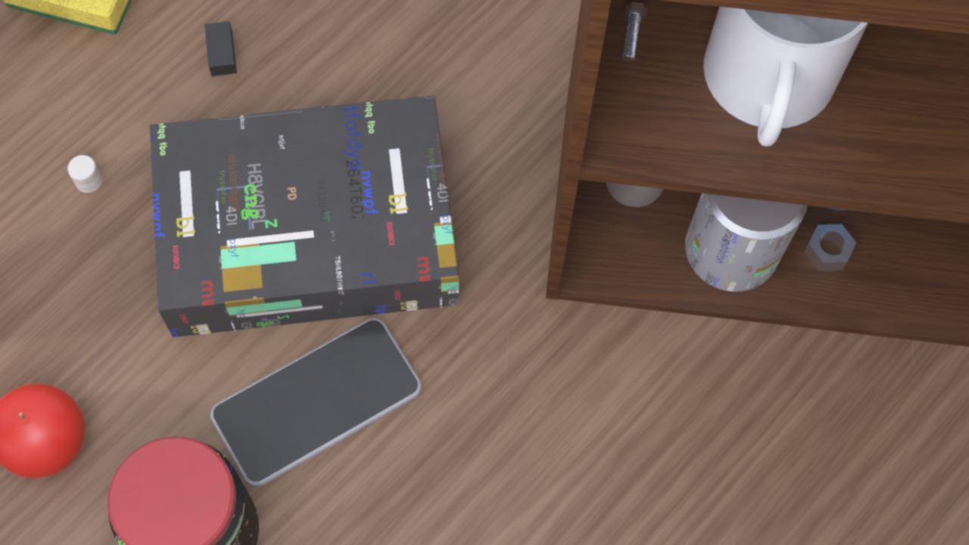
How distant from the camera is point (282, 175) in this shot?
110.0 cm

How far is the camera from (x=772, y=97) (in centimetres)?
90.2

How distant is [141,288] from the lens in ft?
3.70

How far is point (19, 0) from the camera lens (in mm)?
1202

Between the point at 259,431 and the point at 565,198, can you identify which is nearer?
the point at 565,198

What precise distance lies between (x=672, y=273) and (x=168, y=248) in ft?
1.27

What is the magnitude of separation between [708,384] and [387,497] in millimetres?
259

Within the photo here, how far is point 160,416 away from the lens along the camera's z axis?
1.09m

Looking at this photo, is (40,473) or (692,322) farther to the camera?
(692,322)

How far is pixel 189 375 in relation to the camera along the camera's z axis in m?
1.10

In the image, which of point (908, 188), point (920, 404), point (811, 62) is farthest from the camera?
point (920, 404)

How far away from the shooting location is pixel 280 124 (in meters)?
1.12

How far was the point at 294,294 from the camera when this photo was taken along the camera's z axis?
1064 mm

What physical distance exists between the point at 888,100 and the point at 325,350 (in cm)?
45.0

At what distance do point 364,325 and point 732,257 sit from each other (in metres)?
0.28

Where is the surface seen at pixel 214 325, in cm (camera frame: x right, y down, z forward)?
(-20.5, 4.1, 110.0)

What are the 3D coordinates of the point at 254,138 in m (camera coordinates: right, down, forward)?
(-0.176, -0.103, 1.111)
